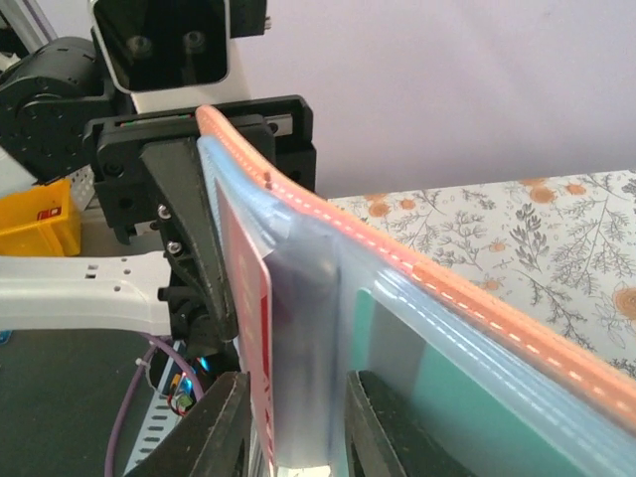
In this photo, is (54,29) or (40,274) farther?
(54,29)

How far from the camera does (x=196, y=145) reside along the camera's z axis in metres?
0.17

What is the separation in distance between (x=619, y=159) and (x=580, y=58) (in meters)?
0.17

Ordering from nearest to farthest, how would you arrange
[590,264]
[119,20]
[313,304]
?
[313,304]
[119,20]
[590,264]

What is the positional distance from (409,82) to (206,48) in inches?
16.94

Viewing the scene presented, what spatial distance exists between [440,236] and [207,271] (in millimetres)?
437

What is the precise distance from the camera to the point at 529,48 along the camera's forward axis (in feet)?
1.63

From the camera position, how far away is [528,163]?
0.60 meters

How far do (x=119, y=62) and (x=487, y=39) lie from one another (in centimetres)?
45.8

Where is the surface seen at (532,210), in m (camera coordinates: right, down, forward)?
(0.262, -0.035, 0.535)

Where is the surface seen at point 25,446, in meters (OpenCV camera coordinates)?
(-0.320, 0.228, 0.443)

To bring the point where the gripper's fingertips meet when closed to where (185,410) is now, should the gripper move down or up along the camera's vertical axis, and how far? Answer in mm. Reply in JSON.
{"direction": "down", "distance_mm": 139}

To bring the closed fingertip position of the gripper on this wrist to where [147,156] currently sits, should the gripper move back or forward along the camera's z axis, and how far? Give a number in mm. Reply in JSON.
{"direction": "forward", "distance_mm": 67}

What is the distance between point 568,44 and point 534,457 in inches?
21.62

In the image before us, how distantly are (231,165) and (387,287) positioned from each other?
5.7 centimetres

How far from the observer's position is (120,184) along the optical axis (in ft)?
0.57

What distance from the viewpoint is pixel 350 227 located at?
8.7 cm

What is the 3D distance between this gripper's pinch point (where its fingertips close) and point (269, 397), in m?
0.02

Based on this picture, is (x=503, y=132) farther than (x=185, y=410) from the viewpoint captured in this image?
Yes

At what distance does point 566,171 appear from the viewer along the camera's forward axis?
60.3cm

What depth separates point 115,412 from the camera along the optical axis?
0.45 m

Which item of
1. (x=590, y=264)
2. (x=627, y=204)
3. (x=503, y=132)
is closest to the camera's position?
(x=590, y=264)

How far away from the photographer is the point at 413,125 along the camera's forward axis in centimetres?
58.0

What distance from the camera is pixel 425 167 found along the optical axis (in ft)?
2.05

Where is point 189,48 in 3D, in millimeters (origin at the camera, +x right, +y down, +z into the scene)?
(-48, -71, 156)

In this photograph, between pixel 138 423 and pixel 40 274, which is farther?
pixel 138 423

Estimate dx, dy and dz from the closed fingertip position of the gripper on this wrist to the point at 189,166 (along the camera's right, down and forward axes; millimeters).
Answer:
(-46, -62, 66)
